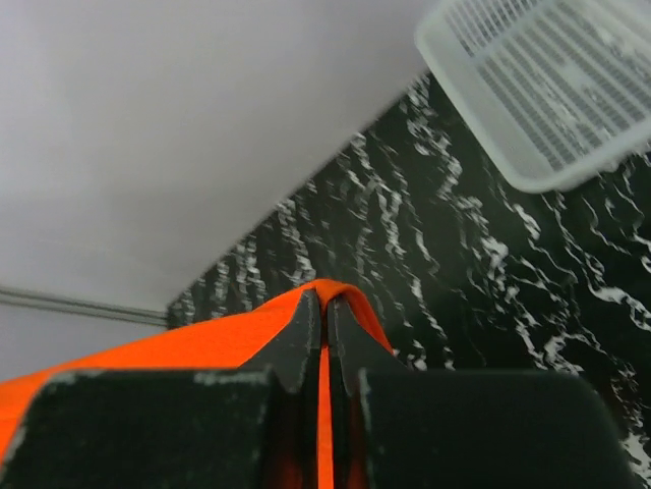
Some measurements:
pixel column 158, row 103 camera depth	61.8 cm
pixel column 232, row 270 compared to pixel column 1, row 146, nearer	Pixel column 1, row 146
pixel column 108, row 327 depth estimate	101.4 cm
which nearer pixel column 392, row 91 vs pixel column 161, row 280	Pixel column 392, row 91
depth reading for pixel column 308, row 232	79.4 cm
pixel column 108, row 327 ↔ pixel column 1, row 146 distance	54.7 cm
